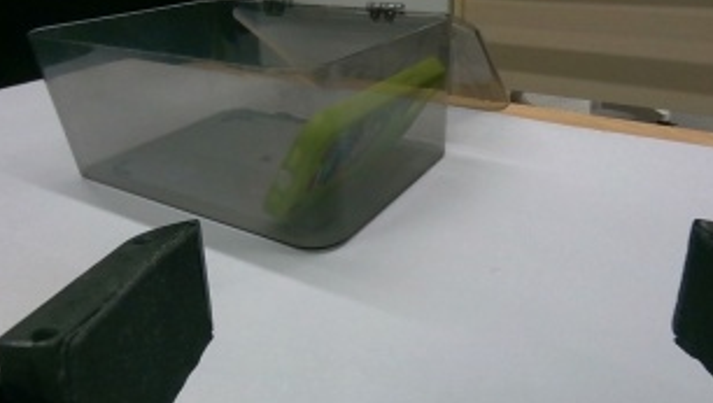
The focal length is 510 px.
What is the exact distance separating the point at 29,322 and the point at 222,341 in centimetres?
16.1

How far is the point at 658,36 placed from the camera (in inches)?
47.33

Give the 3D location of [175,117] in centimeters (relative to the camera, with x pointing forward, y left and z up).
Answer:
(28.1, 9.7, 4.5)

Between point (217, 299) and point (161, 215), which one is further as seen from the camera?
point (161, 215)

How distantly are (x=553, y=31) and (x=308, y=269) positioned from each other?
4.304ft

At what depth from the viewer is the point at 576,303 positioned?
0.22m

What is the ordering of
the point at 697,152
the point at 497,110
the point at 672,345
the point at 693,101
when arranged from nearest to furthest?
1. the point at 672,345
2. the point at 697,152
3. the point at 497,110
4. the point at 693,101

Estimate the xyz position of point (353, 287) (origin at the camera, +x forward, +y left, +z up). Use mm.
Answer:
(244, 1, -42)

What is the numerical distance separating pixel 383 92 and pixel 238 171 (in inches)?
3.44

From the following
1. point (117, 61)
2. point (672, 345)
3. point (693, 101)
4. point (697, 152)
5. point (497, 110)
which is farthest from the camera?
point (693, 101)

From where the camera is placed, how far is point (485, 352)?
201mm

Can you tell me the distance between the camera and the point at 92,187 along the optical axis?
0.36 m

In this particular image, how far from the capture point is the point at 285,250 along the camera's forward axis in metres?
0.28

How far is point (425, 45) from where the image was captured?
0.988ft

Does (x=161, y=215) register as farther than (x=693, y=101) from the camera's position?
No

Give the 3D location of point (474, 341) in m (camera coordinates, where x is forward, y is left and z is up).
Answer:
(0.207, -0.049, -0.058)

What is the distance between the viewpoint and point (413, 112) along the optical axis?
1.012 ft

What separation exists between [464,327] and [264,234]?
12.6 centimetres

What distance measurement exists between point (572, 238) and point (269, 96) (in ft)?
0.57

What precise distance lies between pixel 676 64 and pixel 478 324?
1.31m

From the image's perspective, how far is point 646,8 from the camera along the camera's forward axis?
3.897 ft

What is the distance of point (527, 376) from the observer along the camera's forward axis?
7.44 inches

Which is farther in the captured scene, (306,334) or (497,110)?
(497,110)
